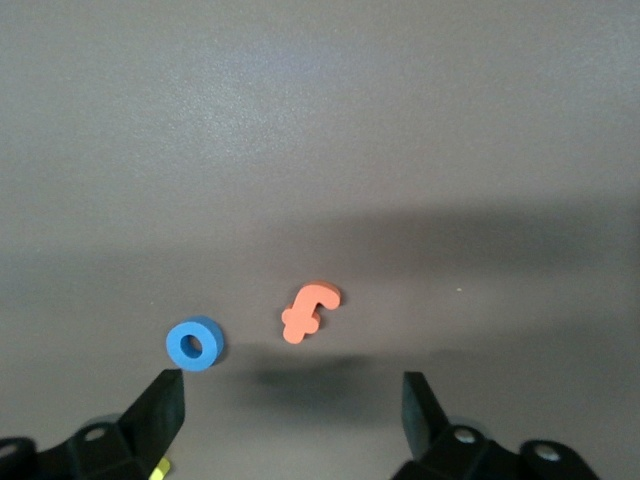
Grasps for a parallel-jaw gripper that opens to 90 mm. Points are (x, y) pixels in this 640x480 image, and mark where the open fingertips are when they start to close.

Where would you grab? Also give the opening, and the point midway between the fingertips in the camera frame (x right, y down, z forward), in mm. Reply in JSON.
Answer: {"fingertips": [[275, 280], [340, 336]], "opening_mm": 39, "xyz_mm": [-6, 30, 174]}

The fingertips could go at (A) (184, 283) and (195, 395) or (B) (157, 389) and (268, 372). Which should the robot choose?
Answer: A

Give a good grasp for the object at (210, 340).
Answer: [[163, 305], [232, 374]]

